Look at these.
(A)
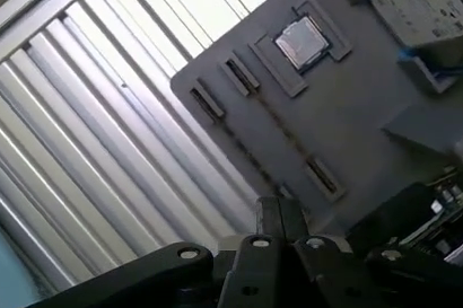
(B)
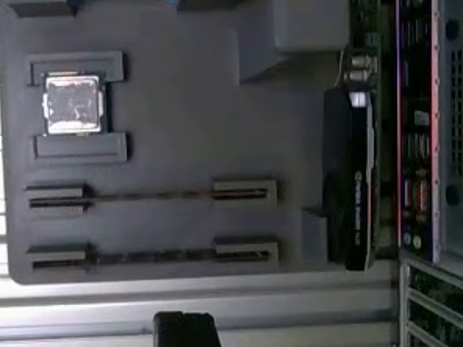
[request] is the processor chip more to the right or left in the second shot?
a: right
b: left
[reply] b
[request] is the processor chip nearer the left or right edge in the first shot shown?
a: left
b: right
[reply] b
